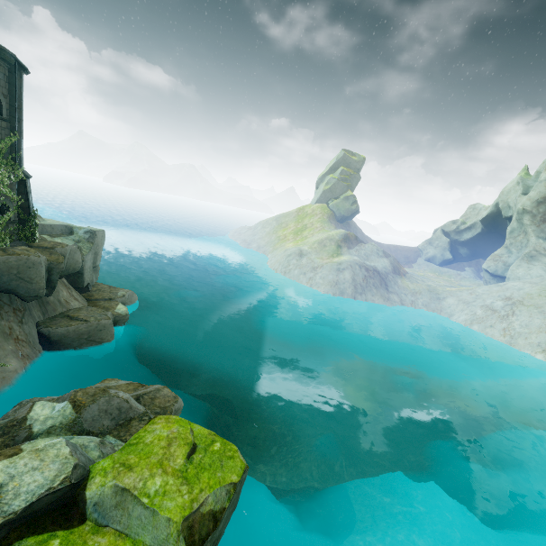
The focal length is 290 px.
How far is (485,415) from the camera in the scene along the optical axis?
26483mm

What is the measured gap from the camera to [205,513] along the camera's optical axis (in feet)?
22.9

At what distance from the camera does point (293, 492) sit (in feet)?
50.9

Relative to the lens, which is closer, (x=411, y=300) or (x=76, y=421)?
(x=76, y=421)

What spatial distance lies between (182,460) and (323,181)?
227ft

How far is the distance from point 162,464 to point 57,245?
1612 cm

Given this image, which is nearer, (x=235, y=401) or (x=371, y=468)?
(x=371, y=468)

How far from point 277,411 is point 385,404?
1065cm

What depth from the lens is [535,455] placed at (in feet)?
63.4

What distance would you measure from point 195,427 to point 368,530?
337 inches

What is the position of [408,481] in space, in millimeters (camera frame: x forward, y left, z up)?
(13758, -6463, -9957)

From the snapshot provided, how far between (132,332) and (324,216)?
47.1 m

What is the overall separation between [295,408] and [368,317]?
54.7 feet

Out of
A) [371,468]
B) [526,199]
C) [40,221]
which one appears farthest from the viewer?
[526,199]

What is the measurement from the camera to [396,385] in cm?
2811

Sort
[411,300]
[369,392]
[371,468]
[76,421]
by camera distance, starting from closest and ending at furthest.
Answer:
[76,421]
[371,468]
[369,392]
[411,300]

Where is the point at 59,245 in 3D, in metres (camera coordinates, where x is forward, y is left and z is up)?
(17.85, 13.34, 1.71)

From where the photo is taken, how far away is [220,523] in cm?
721

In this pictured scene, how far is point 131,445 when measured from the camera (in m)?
8.32

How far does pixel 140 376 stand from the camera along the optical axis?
1975cm

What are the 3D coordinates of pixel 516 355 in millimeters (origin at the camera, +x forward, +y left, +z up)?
(32273, -27085, -9178)

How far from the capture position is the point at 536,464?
60.5ft

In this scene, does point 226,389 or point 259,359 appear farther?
point 259,359
